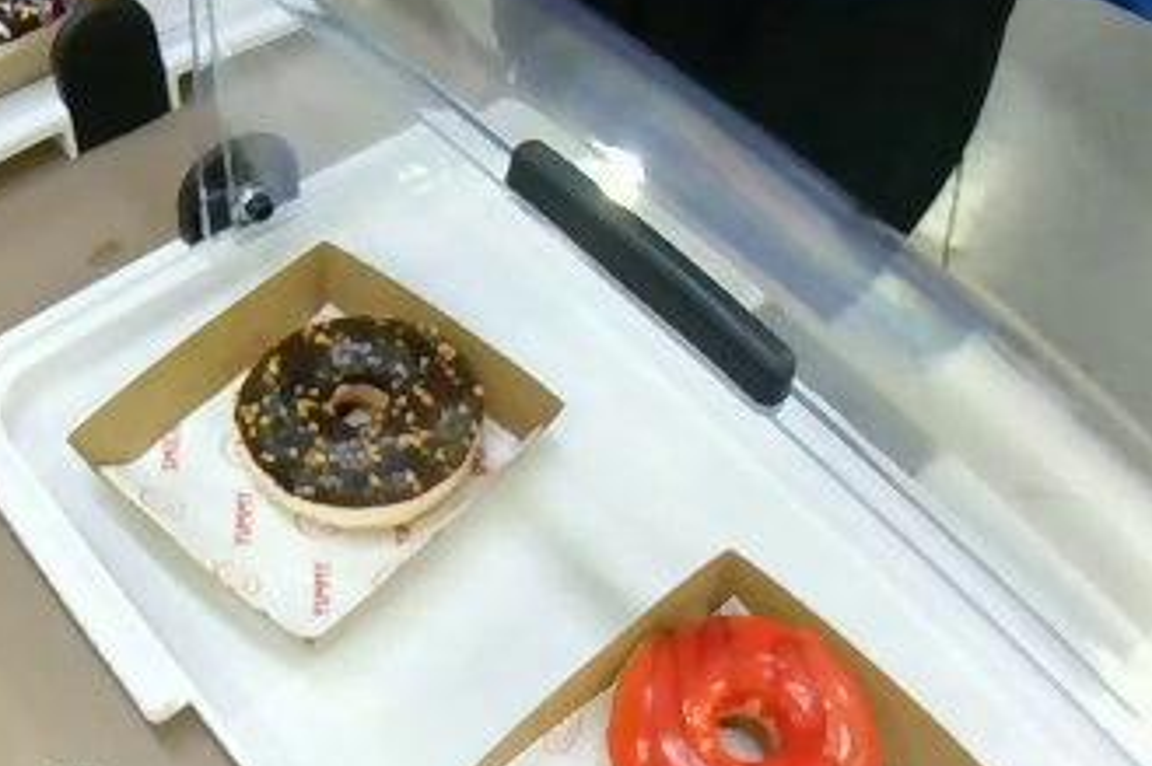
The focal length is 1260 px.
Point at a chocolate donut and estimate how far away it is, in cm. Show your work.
Position in the image: (362, 410)
Endpoints: (236, 421), (481, 421)
Size in the image = 481 - 236 = 245 px
True size ≈ 9.3 cm
Depth = focal length * true size / size in the image = 1260 * 9.3 / 245 = 47.8 cm
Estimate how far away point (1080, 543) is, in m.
0.282
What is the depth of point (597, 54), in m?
0.380
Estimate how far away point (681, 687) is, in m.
0.406
